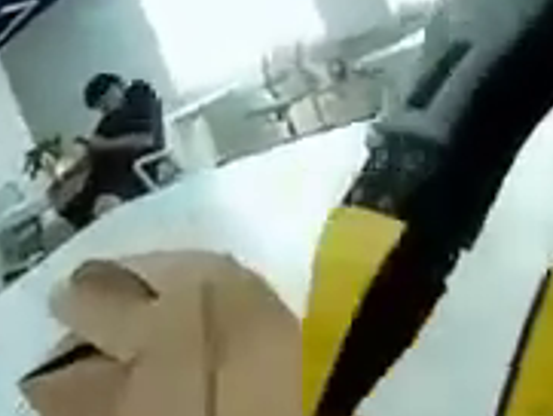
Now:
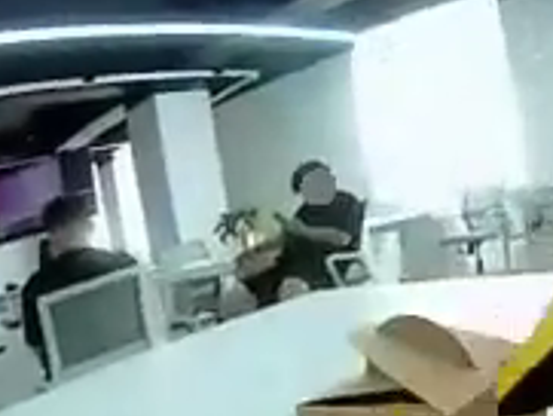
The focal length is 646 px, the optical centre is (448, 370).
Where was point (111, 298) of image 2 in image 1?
out of view
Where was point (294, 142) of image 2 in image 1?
[86, 55]
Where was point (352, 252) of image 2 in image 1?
[158, 151]
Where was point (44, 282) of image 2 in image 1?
out of view
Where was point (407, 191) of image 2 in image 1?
[207, 75]
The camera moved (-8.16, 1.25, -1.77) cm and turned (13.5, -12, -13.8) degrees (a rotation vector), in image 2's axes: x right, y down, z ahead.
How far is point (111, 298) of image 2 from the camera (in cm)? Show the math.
In image 1: out of view, so can't triangulate
Depth ≈ 213.8 cm
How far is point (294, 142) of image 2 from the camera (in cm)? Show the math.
In image 1: (86, 55)
Lens distortion: too large to triangulate
Depth ≈ 531.3 cm
